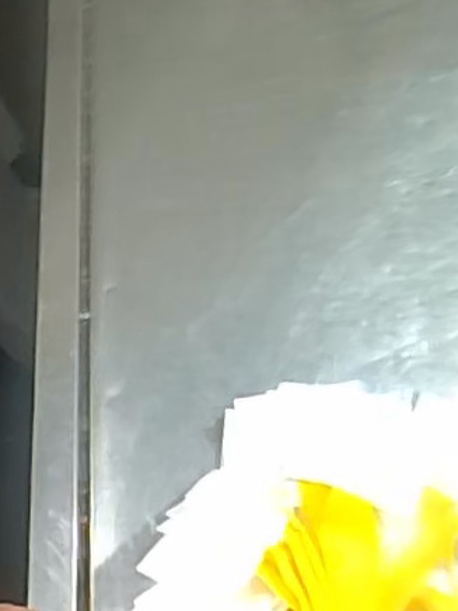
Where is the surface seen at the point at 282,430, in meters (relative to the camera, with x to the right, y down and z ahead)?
(0.024, 0.057, 0.421)

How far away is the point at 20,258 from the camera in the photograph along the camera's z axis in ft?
3.922

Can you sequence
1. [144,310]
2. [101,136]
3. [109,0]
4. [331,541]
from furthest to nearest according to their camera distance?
1. [109,0]
2. [101,136]
3. [144,310]
4. [331,541]

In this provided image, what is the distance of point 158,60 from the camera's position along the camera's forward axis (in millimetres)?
536

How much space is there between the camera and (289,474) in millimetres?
418

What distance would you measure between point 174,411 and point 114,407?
2.9cm

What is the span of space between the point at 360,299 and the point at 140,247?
0.117 meters

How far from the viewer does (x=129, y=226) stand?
0.481m

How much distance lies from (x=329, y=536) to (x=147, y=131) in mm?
244

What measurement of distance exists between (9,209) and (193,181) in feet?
2.519

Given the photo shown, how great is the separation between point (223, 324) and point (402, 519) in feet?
0.404

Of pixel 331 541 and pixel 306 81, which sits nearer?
pixel 331 541

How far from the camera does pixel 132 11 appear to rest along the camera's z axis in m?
0.558

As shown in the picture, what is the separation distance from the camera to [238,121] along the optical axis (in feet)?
1.694

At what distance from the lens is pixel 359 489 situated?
41.6 cm

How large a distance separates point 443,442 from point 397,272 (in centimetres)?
9.3

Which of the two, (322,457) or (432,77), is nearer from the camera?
(322,457)

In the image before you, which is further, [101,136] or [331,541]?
[101,136]

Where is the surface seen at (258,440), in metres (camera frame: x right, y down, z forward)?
(0.013, 0.061, 0.423)

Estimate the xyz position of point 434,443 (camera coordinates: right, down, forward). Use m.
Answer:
(0.095, 0.063, 0.432)

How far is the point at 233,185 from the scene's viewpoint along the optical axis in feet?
1.634

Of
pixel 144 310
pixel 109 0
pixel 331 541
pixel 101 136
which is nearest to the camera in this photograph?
pixel 331 541

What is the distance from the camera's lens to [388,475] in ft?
1.378
